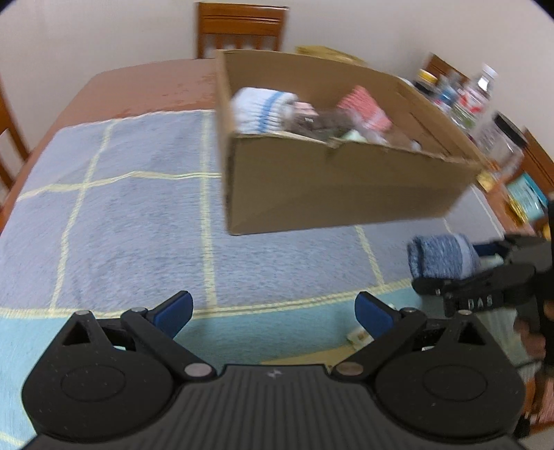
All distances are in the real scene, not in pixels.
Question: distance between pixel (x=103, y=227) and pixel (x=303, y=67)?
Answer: 0.316 meters

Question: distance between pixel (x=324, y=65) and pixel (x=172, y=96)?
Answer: 0.260 meters

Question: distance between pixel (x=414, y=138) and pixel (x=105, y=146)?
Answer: 0.442 meters

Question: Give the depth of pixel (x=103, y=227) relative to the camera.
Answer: 0.206 meters

